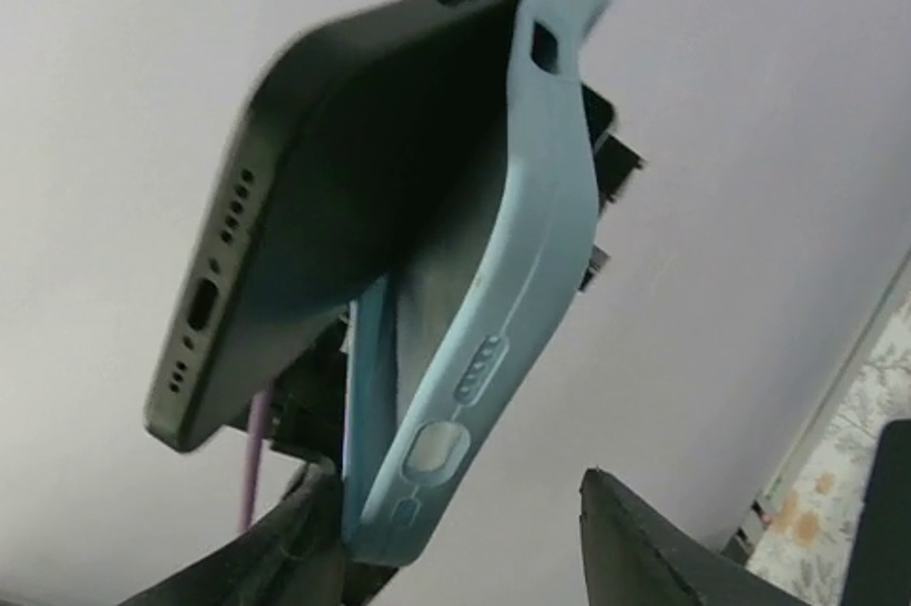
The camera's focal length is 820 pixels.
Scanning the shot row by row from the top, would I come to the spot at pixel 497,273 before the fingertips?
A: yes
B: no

A: yes

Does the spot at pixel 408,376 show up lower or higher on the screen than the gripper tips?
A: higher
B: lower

A: higher

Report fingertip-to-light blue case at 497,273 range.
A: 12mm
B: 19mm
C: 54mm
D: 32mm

C: 54mm

